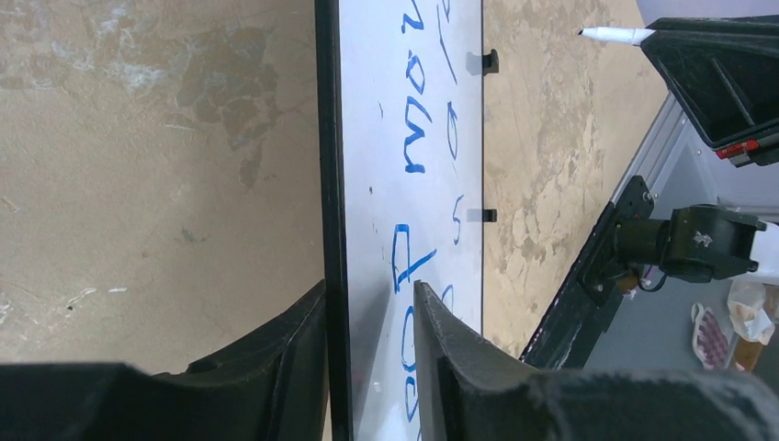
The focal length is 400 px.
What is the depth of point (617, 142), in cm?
56.1
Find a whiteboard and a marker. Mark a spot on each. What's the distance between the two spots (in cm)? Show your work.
Whiteboard: pixel (412, 123), depth ≈ 17.8 cm
Marker: pixel (628, 36), depth ≈ 23.8 cm
Difference in the image plane ≈ 15.1 cm
Depth difference = 23.8 − 17.8 = 6.0 cm
Straight-line distance = √(difference in the image plane² + depth difference²) = √(15.1² + 6.0²) = 16.2 cm
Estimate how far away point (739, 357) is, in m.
1.092
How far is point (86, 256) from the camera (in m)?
0.242
